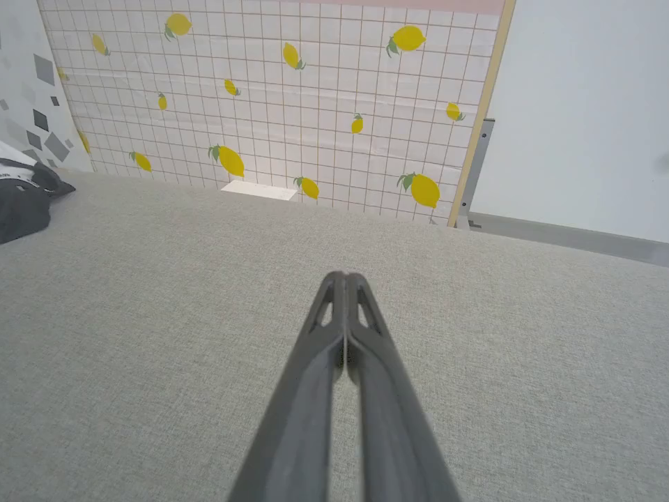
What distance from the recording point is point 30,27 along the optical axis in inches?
38.03

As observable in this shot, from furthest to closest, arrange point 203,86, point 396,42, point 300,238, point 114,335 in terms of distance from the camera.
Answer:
1. point 203,86
2. point 396,42
3. point 300,238
4. point 114,335

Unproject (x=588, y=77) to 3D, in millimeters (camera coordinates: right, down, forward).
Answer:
(632, -431, 836)

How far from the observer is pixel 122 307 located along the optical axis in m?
0.302

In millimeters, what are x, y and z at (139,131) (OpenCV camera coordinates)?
(-617, -379, 1076)

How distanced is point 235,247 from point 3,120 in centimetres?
144.6

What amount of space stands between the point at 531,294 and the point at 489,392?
5.48 inches

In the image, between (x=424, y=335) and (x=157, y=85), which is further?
(x=157, y=85)

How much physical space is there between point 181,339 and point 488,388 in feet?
0.785

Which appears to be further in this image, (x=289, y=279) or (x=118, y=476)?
(x=289, y=279)

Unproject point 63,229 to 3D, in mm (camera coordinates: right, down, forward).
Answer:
(-323, -25, 403)

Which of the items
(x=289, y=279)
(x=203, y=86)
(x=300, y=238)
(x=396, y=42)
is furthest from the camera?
(x=203, y=86)

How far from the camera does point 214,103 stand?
0.963 metres

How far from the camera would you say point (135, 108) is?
103.3 cm

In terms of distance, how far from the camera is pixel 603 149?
0.914 m

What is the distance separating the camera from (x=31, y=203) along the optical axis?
1.309 feet

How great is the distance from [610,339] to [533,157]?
2.693 ft

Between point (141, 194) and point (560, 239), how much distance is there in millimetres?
1141

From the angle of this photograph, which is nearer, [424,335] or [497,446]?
[497,446]

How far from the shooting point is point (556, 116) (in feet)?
2.956

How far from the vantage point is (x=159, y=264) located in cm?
35.3

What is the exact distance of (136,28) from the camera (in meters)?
0.900

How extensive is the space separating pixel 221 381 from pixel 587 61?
3.478ft
